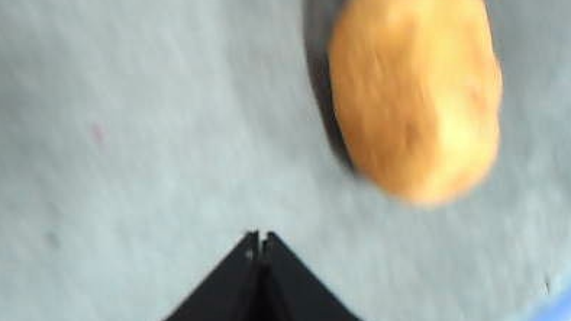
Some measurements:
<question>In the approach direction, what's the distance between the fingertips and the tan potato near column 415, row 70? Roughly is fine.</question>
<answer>9 centimeters</answer>
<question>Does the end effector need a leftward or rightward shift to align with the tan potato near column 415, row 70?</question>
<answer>right</answer>
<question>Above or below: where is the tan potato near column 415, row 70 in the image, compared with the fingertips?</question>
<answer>above</answer>
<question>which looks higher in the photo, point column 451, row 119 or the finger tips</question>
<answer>point column 451, row 119</answer>
